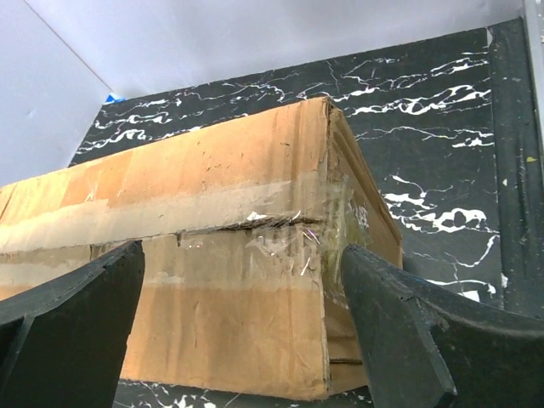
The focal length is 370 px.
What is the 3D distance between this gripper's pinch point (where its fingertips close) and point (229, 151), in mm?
63

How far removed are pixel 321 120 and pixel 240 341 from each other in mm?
104

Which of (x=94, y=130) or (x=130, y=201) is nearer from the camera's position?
(x=130, y=201)

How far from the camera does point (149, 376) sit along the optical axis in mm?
166

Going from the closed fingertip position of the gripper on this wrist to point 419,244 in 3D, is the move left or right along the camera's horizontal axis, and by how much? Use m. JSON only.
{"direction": "right", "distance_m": 0.153}

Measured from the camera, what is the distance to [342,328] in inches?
5.85

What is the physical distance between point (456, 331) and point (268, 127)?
0.446 feet

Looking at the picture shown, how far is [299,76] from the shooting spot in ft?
1.85

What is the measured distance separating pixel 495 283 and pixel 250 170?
25.8cm

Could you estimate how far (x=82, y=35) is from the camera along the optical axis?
2.201 feet

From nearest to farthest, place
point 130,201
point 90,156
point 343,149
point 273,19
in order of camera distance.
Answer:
point 343,149 → point 130,201 → point 273,19 → point 90,156

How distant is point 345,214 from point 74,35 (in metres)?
0.73

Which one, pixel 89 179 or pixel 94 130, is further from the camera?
pixel 94 130

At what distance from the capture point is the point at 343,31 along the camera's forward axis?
0.55 meters

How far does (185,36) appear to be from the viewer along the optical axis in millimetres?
618

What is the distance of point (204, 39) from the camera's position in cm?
61.6

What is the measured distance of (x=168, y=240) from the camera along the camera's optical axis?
18.5cm

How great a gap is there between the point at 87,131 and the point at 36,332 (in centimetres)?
77.2

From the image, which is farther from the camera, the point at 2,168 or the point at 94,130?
the point at 94,130

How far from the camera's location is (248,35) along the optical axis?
589 millimetres

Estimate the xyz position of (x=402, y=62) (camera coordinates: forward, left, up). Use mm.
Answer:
(496, -171, 187)

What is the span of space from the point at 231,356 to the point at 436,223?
281mm

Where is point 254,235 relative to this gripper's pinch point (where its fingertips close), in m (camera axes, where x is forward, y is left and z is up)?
(0.015, -0.005, 0.005)

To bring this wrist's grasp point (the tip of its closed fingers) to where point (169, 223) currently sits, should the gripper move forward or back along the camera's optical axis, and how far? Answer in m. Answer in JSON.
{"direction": "forward", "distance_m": 0.039}

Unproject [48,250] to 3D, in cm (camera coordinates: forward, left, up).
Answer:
(22.5, 14.4, -3.0)

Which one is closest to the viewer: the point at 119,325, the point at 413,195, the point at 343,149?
the point at 119,325

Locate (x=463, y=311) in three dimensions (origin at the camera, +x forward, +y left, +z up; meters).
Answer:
(0.080, -0.041, -0.023)
